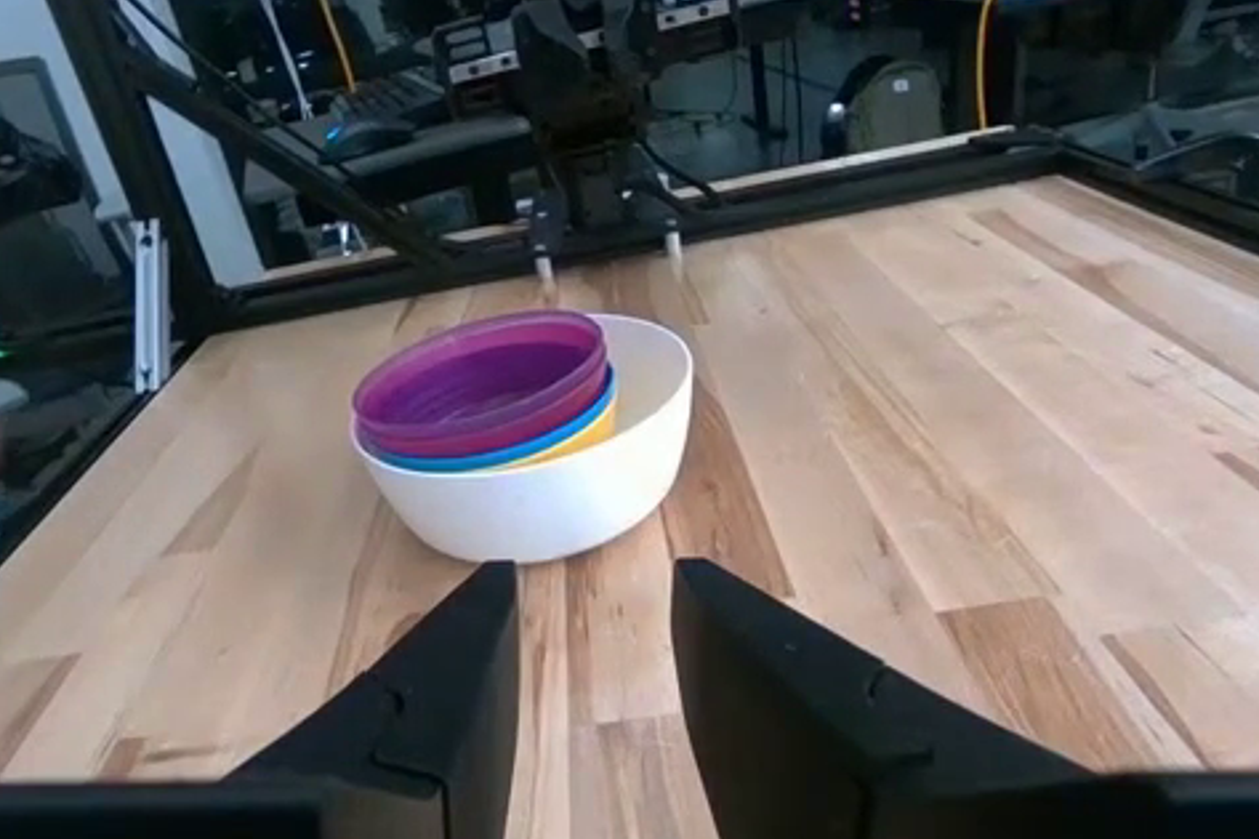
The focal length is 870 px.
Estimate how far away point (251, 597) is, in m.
0.398
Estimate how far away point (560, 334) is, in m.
0.428
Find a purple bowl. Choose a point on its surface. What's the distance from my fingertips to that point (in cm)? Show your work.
Where the fingertips would meet: at (600, 592), depth ≈ 10.9 cm
Purple bowl: at (528, 358), depth ≈ 44.3 cm
Forward = object depth − fingertip depth = 44.3 − 10.9 = 33.4 cm
Right of the fingertips ≈ -0.5 cm
Down from the fingertips ≈ -6.3 cm
Total distance = √(forward² + right² + down²) = √(33.4² + (-0.5)² + (-6.3)²) = 34.0 cm
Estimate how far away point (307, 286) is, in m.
0.785
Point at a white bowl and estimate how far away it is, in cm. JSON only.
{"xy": [536, 512], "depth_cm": 34.4}
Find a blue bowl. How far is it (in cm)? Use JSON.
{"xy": [499, 456], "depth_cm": 34.6}
